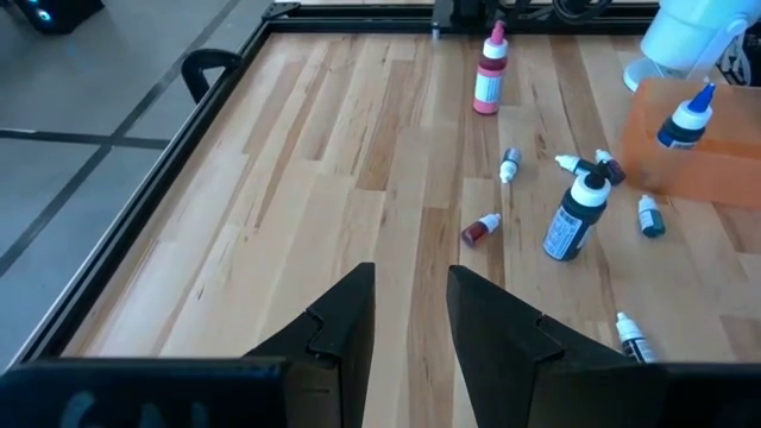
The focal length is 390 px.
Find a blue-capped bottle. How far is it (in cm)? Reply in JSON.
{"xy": [683, 130], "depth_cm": 36.2}
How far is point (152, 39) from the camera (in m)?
2.486
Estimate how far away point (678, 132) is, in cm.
36.6
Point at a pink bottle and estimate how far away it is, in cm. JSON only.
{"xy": [492, 64], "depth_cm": 46.6}
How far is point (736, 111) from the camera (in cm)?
44.2
